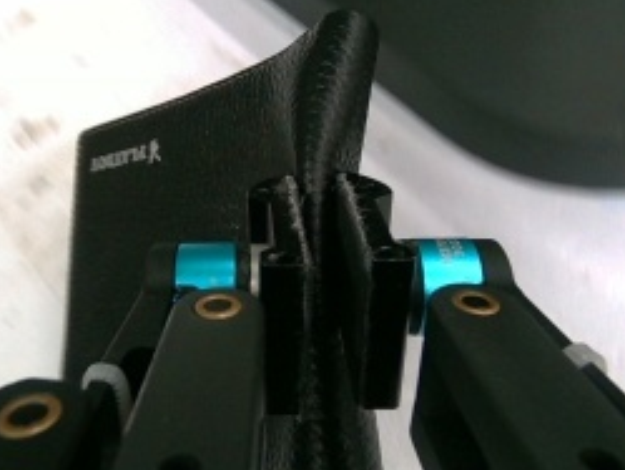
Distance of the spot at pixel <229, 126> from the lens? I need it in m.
0.137 metres
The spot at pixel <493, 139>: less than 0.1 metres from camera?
No
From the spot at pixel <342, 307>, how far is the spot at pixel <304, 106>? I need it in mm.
48 millimetres
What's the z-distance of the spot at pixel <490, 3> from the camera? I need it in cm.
22.2 centimetres
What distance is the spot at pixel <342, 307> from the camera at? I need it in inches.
4.1 inches
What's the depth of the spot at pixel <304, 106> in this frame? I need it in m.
0.125 metres
